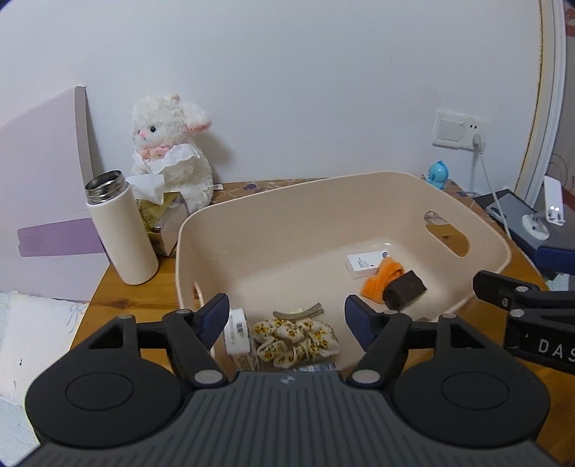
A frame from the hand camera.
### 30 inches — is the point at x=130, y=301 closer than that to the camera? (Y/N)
Y

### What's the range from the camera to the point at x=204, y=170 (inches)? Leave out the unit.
18.8

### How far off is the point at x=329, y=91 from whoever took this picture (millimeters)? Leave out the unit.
476

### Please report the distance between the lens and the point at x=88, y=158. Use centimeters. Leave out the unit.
45.3

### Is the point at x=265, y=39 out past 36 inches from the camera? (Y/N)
N

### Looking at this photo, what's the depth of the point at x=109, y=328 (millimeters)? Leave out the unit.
77

